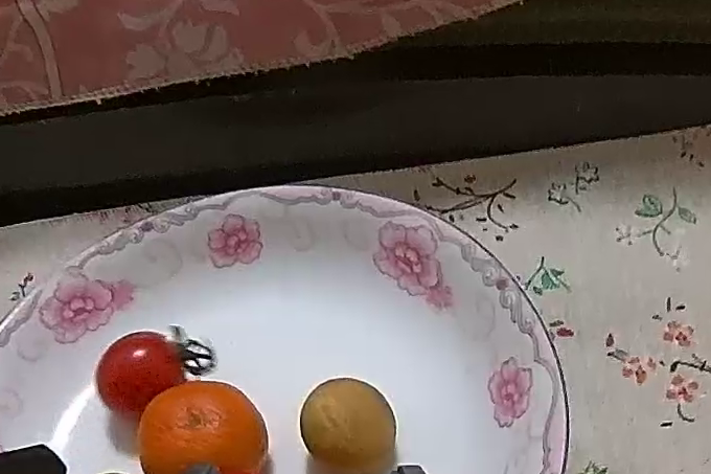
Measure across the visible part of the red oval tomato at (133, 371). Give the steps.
Actual size: about 2.8 cm
Edges: (100, 396), (175, 342)
Apparent size = sqrt((175 - 100)^2 + (396 - 342)^2) = 92 px
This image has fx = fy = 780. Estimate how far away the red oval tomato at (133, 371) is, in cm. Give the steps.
Distance from the camera = focal length * actual size / apparent size = 780 * 2.8 / 92 = 23.7 cm
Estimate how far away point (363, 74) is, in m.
0.282
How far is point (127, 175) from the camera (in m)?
0.320
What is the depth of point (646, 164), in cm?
27.5
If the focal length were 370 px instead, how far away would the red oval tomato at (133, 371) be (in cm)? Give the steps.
Distance from the camera = focal length * actual size / apparent size = 370 * 2.8 / 92 = 11.3 cm
